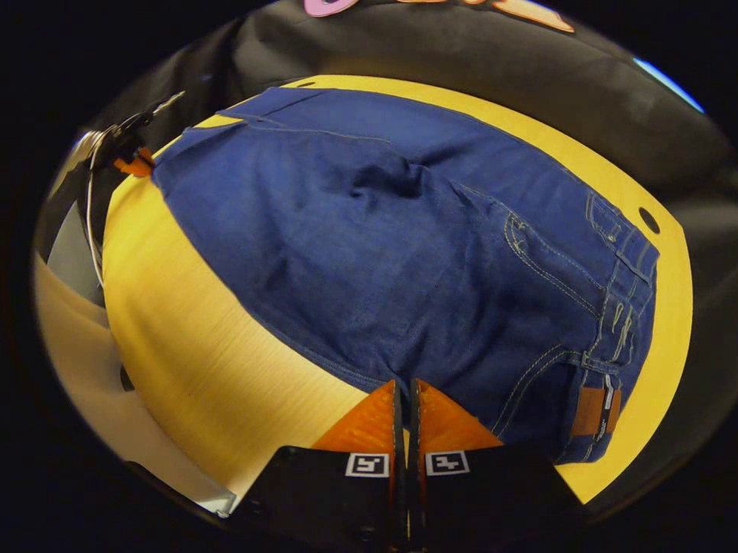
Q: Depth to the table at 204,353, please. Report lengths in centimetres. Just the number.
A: 17.4
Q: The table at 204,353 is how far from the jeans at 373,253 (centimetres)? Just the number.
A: 18.2
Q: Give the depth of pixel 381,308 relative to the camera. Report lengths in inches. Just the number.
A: 6.8
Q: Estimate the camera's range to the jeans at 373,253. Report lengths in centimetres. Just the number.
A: 19.1
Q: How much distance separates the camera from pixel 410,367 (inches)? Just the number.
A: 6.0
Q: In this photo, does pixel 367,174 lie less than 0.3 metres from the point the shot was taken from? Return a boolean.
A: True
